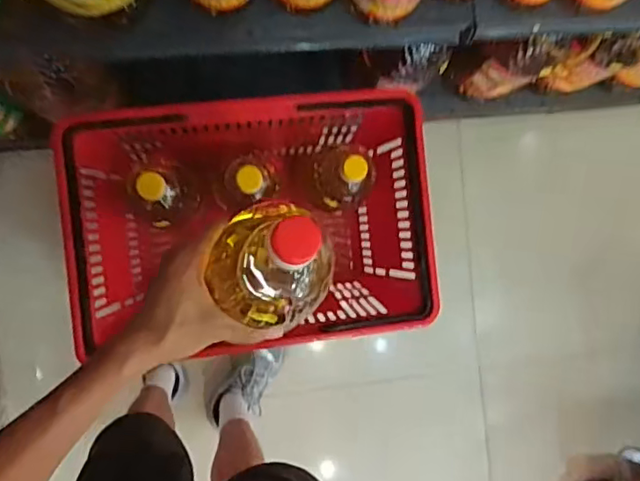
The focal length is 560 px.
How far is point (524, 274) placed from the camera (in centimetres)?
135.8

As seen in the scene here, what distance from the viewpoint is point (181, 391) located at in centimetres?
123.5

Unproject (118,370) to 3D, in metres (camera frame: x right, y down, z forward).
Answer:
(-0.147, 0.095, 0.404)

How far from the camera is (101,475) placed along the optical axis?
2.213 feet

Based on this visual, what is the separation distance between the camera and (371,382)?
1521 millimetres

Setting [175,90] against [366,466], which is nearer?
[175,90]

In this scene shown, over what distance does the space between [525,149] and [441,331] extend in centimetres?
49.7

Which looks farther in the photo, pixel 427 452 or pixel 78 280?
pixel 427 452

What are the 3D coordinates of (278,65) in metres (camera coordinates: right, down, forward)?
(-0.086, -0.360, 1.136)

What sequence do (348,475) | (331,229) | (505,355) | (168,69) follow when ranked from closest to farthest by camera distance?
1. (331,229)
2. (168,69)
3. (505,355)
4. (348,475)

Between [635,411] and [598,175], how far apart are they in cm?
59.5

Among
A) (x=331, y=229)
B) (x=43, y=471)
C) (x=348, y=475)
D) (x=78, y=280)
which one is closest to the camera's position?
(x=43, y=471)

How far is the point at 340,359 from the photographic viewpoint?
62.15 inches

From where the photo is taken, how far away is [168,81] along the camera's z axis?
3.620ft

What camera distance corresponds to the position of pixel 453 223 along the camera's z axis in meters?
1.38

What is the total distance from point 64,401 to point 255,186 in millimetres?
355

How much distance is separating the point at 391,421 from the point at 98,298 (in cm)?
98.0

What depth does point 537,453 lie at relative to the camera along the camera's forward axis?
1340mm

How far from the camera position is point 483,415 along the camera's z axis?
1.35 metres

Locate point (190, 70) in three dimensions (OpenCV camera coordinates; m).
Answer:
(-0.261, -0.341, 1.108)

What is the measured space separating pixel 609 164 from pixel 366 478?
1033 mm

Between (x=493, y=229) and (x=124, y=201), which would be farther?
(x=493, y=229)

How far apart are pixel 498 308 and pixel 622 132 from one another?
20.84 inches
